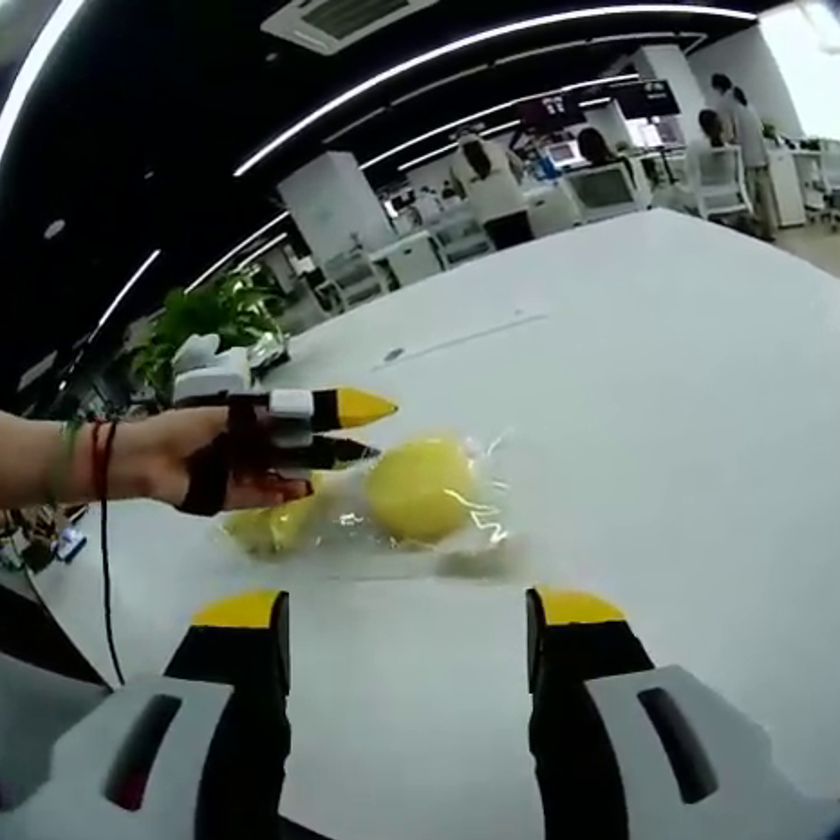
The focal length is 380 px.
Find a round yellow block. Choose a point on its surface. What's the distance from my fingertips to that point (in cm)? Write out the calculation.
Where the fingertips would meet: at (438, 581), depth ≈ 12.8 cm
Round yellow block: at (418, 486), depth ≈ 25.7 cm
Forward = object depth - fingertip depth = 25.7 - 12.8 = 12.9 cm
Right of the fingertips ≈ -0.4 cm
Down from the fingertips ≈ -1.4 cm
Total distance = √(forward² + right² + down²) = √(12.9² + (-0.4)² + (-1.4)²) = 13.0 cm
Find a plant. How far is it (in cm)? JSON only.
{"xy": [233, 306], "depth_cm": 77.1}
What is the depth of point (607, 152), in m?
1.632
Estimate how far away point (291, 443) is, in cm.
29.1
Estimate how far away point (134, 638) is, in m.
0.302
